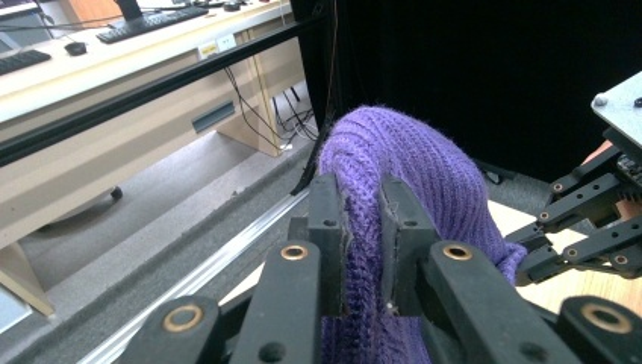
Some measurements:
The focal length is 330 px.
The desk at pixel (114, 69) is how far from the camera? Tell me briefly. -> Around 1.026 m.
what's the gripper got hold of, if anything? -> it's pinching a purple ribbed knit cloth between its fingers.
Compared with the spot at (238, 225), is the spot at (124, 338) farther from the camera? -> no
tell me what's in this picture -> a close-up from a robot's wrist shows black gripper fingers and a purple knitted item, with another robot arm on the right and desks with keyboards in the background.
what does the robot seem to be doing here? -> it looks like two robot arms are handling a piece of knitted fabric together.
